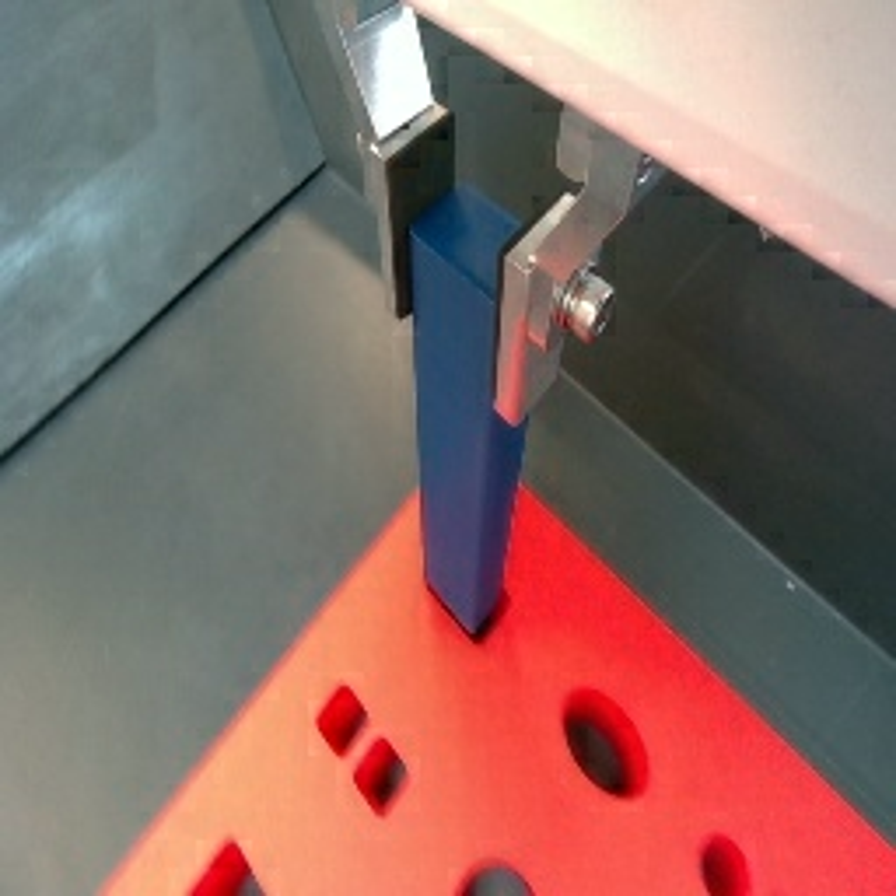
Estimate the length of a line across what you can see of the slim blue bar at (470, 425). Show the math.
True span: about 14.1 cm
Edges: (462, 190), (477, 627)
Apparent span = sqrt((477 - 462)^2 + (627 - 190)^2) = 437 px
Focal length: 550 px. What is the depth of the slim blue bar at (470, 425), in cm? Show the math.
Depth = focal length * true span / apparent span = 550 * 14.1 / 437 = 17.7 cm
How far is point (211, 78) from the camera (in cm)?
41.4
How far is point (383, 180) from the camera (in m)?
0.13
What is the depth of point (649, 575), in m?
0.30
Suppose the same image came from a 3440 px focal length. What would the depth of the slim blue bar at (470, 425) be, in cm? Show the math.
Depth = focal length * true span / apparent span = 3440 * 14.1 / 437 = 111.0 cm
